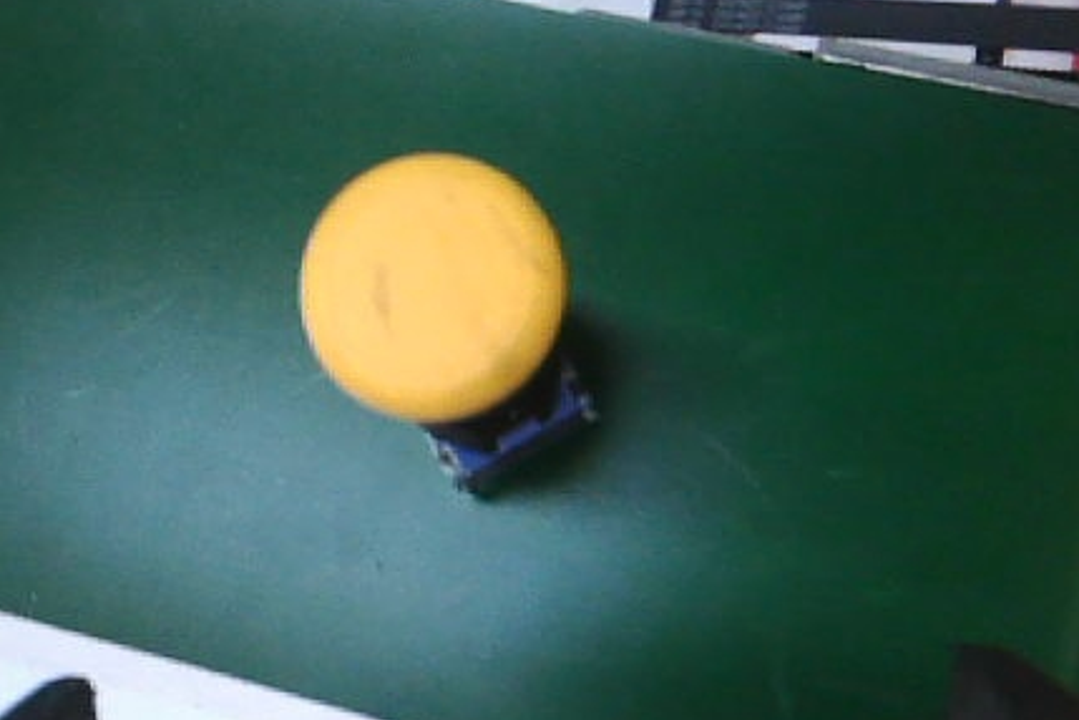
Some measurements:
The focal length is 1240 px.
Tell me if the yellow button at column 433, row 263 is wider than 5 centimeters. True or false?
false
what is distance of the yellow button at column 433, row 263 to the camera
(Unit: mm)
168
